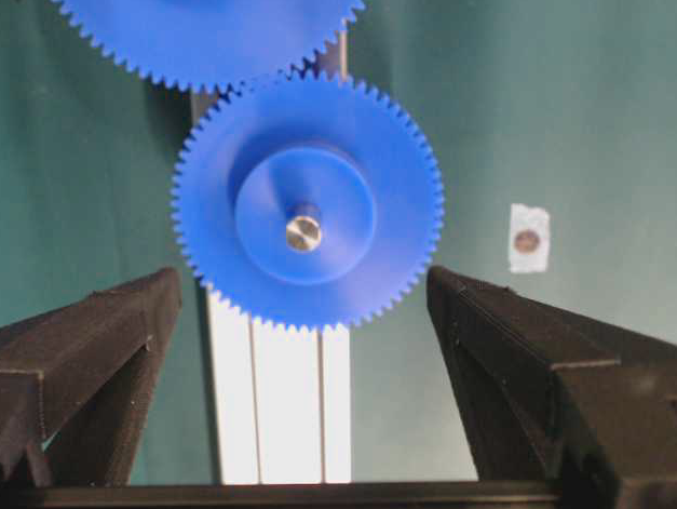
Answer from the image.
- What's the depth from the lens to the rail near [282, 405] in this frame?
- Seen from the camera, the rail near [282, 405] lies at a depth of 32.2 cm.
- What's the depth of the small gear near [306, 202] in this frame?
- Seen from the camera, the small gear near [306, 202] lies at a depth of 22.3 cm.
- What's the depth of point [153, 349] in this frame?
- Seen from the camera, point [153, 349] lies at a depth of 14.6 cm.
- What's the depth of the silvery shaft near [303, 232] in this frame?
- Seen from the camera, the silvery shaft near [303, 232] lies at a depth of 22.0 cm.
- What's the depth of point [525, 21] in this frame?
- Seen from the camera, point [525, 21] lies at a depth of 28.6 cm.
